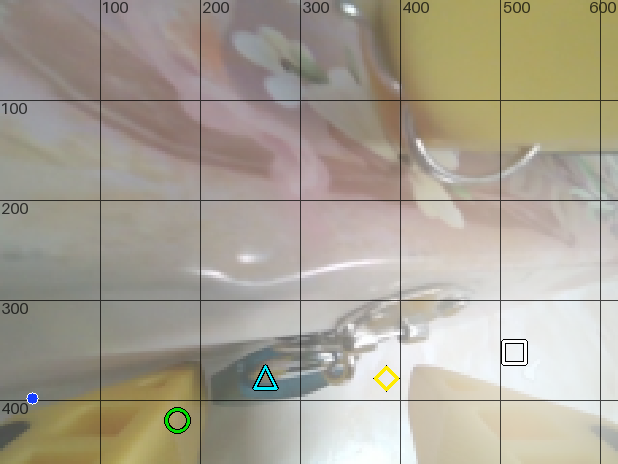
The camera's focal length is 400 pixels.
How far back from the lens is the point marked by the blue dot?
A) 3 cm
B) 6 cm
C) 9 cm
C) 9 cm
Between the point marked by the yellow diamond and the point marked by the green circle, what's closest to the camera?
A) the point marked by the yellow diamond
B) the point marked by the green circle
B) the point marked by the green circle
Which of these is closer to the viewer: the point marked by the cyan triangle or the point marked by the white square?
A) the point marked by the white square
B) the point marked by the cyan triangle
B) the point marked by the cyan triangle
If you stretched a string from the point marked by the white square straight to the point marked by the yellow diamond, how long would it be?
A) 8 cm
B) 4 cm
A) 8 cm
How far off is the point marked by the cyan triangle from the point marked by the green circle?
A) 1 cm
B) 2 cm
B) 2 cm
